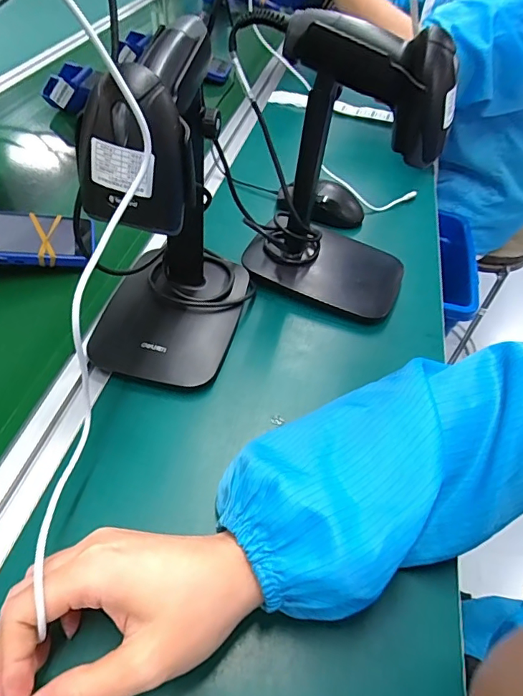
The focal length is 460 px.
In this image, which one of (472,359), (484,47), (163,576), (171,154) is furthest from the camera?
(484,47)

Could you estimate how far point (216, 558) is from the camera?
25.6 cm

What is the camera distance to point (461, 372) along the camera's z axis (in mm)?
352

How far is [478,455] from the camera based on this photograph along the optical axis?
1.050 feet

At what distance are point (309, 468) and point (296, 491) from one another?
23 millimetres

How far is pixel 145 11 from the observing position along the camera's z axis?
1524 millimetres

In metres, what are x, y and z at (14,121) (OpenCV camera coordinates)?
(-0.466, -0.427, 0.871)

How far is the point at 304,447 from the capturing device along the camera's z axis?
12.30 inches

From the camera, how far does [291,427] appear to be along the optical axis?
34.0 cm

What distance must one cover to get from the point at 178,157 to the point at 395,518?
0.248m

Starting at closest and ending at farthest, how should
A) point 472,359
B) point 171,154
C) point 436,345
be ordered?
point 171,154
point 472,359
point 436,345

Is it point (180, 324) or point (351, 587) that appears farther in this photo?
point (180, 324)

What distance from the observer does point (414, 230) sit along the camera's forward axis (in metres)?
0.614

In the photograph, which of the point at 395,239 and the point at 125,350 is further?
the point at 395,239

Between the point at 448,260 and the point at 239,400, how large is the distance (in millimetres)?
759

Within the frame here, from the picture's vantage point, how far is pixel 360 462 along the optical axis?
30.3 cm

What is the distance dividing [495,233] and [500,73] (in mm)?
358

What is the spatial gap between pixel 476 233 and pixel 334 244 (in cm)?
63.1

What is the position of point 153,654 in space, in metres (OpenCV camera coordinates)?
(-0.053, 0.150, 0.223)

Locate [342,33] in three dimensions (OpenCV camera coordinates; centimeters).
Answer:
(6.2, -24.0, 36.2)

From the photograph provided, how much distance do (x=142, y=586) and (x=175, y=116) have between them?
25.6 cm

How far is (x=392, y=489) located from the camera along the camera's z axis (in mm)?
285
